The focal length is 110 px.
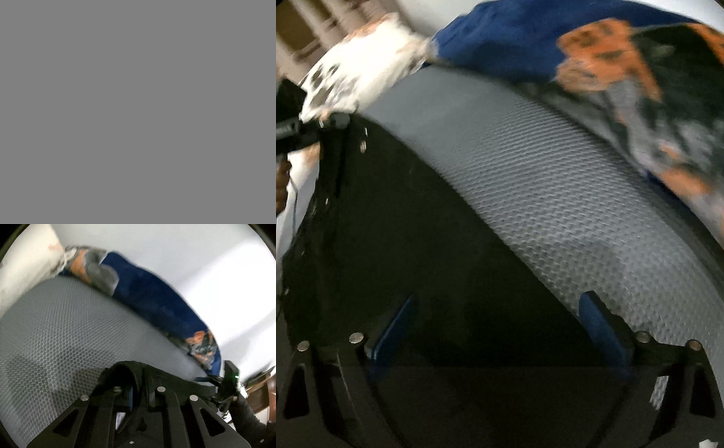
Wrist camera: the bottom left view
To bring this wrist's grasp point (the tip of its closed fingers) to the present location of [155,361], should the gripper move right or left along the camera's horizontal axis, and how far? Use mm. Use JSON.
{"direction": "right", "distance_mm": 40}

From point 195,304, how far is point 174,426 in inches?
14.33

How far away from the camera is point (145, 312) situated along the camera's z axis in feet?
0.827

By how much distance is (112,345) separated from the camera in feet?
0.611

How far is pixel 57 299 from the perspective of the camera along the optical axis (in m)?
0.143

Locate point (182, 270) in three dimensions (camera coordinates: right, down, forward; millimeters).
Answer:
(126, -201, 237)

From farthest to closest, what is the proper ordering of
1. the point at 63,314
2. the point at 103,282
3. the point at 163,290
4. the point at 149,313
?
the point at 149,313
the point at 163,290
the point at 103,282
the point at 63,314

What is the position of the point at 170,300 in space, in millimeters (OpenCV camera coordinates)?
(77, -95, 231)

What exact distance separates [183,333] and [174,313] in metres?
0.071

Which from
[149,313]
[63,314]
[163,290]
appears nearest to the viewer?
[63,314]

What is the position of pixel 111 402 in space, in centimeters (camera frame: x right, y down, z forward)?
(-1.8, 4.4, 6.2)

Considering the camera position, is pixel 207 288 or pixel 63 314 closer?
pixel 63 314

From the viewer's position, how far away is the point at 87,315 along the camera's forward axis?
17.6 cm

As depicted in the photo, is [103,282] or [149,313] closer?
[103,282]

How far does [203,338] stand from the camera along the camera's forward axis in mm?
307

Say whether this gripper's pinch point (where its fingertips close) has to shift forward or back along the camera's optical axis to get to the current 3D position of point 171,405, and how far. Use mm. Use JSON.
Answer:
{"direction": "back", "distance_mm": 73}

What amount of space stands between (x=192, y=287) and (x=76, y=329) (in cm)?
33.0

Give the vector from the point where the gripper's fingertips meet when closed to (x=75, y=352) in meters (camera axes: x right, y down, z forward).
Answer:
(-0.092, -0.016, 0.006)

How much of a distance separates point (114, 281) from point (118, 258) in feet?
0.226

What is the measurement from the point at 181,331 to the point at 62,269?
35.5cm

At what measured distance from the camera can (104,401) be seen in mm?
63

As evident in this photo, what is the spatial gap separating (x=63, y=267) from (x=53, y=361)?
217mm

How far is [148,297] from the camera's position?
21.9cm

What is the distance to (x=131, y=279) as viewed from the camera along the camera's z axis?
196mm

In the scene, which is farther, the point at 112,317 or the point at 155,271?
the point at 155,271

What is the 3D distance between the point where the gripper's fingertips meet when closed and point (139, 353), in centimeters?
9.1

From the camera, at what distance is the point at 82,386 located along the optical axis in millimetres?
122
